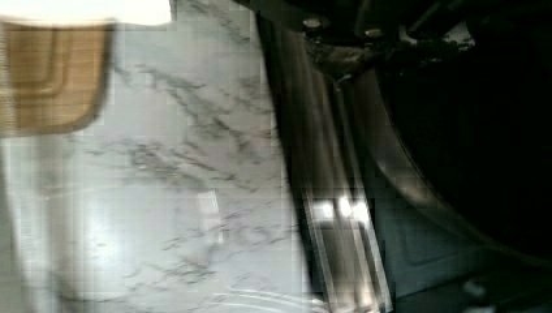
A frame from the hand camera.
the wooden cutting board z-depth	21.0 centimeters.
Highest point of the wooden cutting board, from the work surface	2.1 centimeters.
